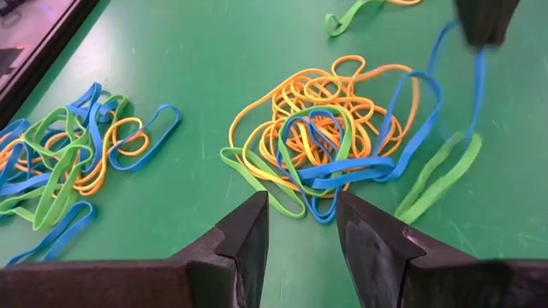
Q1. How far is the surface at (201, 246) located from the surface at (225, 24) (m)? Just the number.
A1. 0.299

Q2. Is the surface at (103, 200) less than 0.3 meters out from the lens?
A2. yep

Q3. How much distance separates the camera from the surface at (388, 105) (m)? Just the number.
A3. 0.212

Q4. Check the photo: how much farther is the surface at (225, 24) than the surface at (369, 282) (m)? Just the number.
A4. 0.231

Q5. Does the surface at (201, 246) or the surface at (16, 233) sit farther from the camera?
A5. surface at (16, 233)

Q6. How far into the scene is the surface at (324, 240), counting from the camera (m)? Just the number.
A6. 0.175

